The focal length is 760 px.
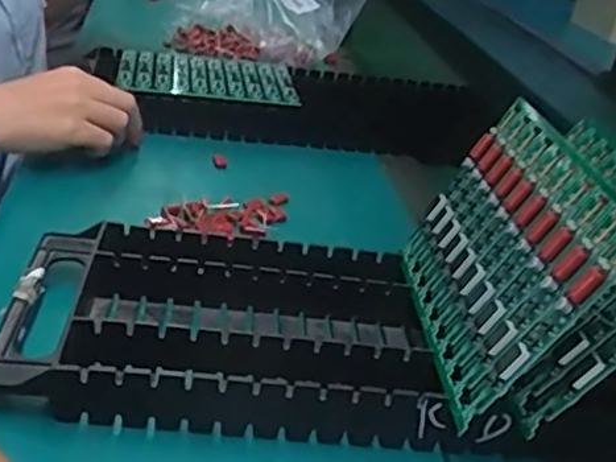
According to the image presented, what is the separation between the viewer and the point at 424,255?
1.485ft

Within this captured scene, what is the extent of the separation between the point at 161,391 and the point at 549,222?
0.197m

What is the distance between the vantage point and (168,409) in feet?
1.161

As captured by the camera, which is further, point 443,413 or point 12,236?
point 12,236

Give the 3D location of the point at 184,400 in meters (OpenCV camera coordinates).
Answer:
(-0.058, 0.079, 0.352)

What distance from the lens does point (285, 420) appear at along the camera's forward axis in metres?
0.363

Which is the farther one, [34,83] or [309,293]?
[34,83]

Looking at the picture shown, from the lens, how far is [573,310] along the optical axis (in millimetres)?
321

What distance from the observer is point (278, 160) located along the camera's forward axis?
0.665 metres

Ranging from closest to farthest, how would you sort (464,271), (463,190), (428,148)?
(464,271) < (463,190) < (428,148)

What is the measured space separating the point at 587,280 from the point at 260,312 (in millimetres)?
193

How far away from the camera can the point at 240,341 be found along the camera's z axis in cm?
37.7

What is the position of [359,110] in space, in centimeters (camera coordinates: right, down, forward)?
(5.3, -12.3, 78.0)

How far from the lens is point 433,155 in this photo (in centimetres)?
71.9

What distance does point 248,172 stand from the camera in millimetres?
637

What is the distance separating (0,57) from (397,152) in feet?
1.187

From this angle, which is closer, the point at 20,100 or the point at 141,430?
the point at 141,430

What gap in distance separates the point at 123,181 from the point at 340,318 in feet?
0.740

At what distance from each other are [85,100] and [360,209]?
0.229 metres

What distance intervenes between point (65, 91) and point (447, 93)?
41.1 cm

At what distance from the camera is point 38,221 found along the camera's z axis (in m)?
0.535

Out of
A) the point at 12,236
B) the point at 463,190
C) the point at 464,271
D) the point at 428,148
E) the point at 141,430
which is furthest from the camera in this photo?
the point at 428,148

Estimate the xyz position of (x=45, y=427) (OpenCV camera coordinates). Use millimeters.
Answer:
(-121, 90, 348)
